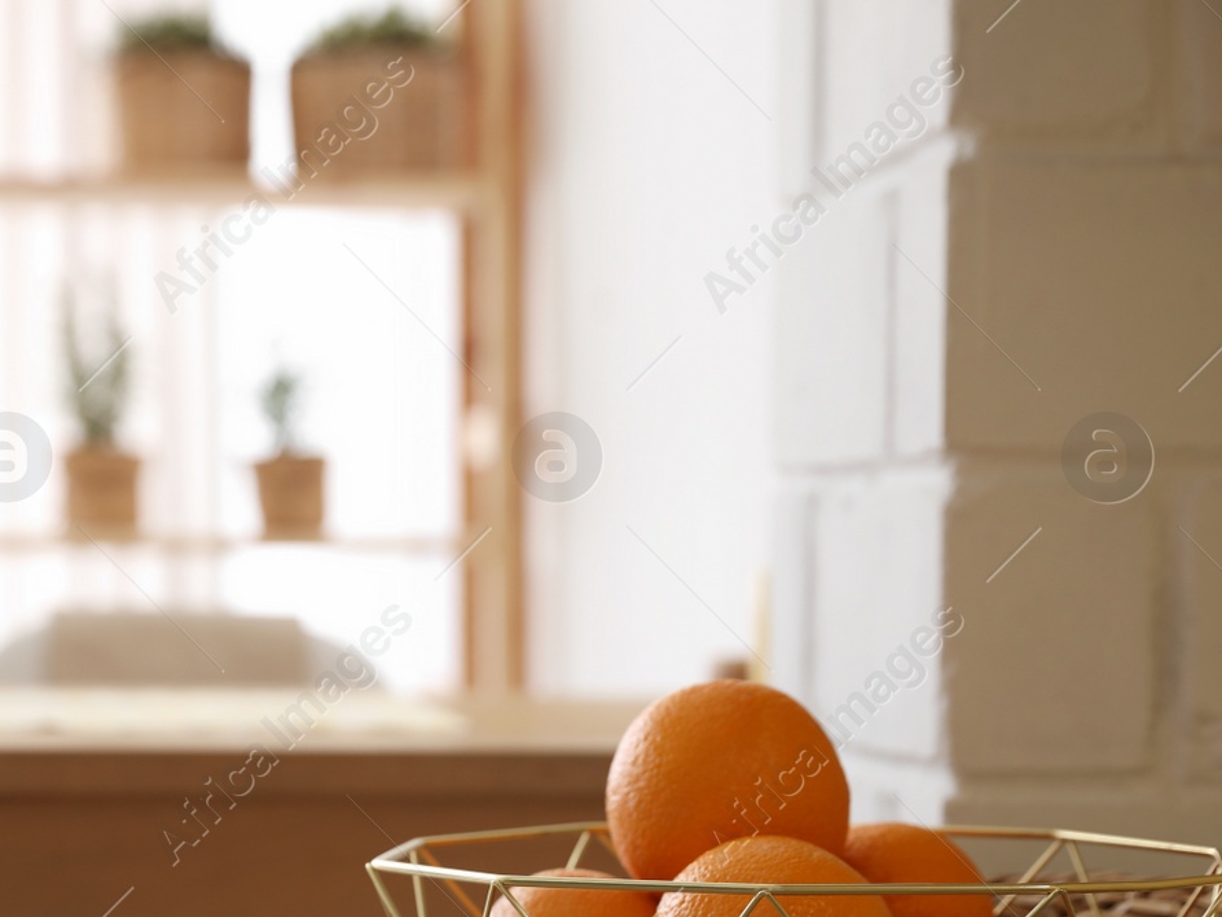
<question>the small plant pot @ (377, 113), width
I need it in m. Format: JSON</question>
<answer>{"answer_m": 0.15}</answer>
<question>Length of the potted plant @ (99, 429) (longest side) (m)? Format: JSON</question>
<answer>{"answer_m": 0.21}</answer>
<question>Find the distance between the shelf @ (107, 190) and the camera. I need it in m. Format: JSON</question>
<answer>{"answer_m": 2.81}</answer>
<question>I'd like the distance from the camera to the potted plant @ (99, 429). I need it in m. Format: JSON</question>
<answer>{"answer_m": 2.80}</answer>
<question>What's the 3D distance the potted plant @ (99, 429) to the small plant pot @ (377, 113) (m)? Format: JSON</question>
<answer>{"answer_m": 0.37}</answer>
